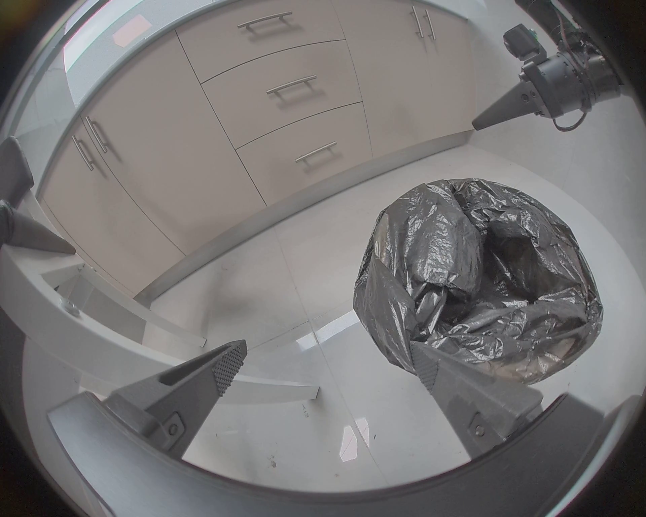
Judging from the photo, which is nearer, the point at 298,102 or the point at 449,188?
the point at 449,188

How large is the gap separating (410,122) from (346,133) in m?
0.312

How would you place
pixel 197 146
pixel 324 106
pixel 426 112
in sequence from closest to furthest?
pixel 197 146 → pixel 324 106 → pixel 426 112

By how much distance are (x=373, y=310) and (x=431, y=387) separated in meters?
0.074

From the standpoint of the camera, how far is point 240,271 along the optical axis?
0.597 m

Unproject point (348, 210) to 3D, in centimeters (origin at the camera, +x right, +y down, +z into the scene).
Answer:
(9.7, -18.1, 63.7)

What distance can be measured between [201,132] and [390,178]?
735 mm

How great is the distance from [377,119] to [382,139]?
0.274 ft

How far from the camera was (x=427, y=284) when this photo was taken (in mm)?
110

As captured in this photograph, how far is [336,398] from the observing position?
27.8 centimetres

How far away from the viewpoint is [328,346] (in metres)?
0.352

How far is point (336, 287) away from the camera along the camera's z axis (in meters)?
0.442

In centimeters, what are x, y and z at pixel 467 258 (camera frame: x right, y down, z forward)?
(10.9, 0.0, 10.8)

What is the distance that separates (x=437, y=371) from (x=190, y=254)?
85.0cm

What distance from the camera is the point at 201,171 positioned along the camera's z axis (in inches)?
17.10

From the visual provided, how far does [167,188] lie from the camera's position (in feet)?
1.350

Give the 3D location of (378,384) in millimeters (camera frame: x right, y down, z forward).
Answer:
(105, 235, 275)

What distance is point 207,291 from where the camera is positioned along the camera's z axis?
583 millimetres

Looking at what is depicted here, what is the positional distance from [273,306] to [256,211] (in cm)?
34.5

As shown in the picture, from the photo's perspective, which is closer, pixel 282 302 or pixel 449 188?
pixel 449 188

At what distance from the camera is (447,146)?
0.765 meters

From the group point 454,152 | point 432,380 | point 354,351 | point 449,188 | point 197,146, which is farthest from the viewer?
point 454,152

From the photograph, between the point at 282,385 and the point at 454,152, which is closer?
the point at 282,385
